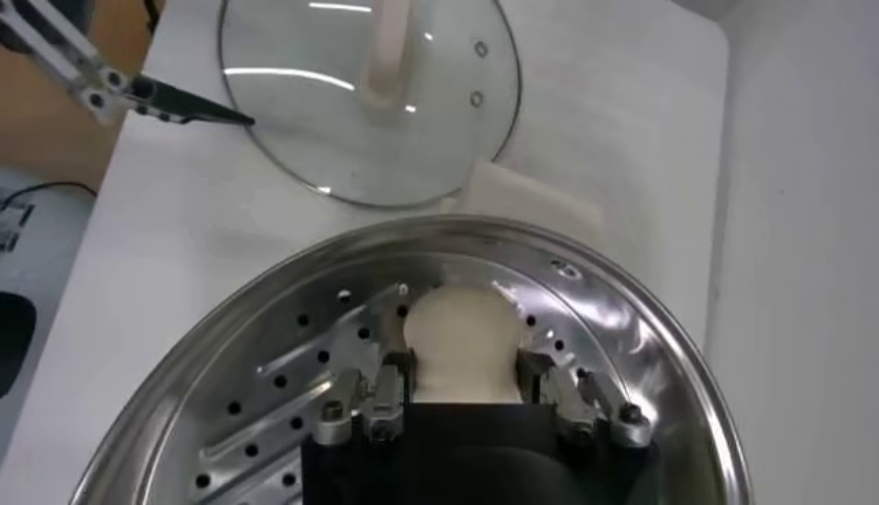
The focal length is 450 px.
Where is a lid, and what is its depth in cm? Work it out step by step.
Pixel: (374, 84)
Edges: (234, 102), (518, 102)
Apparent size = 518 − 234 = 284 px
Actual size ≈ 26.1 cm
Depth = focal length × actual size / apparent size = 450 × 26.1 / 284 = 41.4 cm
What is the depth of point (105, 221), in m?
0.344
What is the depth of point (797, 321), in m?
0.418
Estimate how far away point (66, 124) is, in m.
0.979
